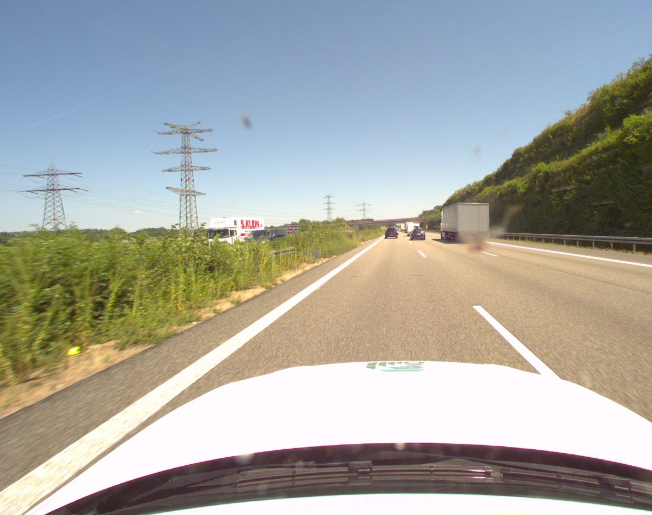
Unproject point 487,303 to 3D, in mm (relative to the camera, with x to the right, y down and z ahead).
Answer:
(3263, 921, 6794)

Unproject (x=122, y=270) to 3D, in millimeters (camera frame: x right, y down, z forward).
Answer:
(-3053, 169, 6242)

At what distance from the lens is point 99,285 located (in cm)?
598

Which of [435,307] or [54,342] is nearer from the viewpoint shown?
[54,342]

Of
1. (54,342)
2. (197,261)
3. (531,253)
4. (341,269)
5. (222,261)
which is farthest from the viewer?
(531,253)

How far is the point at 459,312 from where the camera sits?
6224mm

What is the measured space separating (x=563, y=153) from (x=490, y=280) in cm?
4215

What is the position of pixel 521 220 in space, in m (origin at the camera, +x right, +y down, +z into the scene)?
(23.68, -4.28, 39.40)

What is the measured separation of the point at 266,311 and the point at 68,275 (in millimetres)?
2925

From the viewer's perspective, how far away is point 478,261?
15.3 m

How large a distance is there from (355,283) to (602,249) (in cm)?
1774

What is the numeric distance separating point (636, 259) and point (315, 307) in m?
14.4

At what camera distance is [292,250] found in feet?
51.9

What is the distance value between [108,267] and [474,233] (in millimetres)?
29459

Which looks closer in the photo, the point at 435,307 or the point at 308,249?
the point at 435,307

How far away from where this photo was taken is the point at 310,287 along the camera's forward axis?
9.85 meters

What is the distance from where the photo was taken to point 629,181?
20123 millimetres

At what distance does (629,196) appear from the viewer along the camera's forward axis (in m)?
20.0

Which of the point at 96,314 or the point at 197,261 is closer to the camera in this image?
the point at 96,314

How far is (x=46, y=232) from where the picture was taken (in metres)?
6.98

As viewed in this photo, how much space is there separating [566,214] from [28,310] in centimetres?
3453

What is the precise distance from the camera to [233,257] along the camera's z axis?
10.2 m

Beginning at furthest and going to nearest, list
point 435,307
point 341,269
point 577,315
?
point 341,269, point 435,307, point 577,315
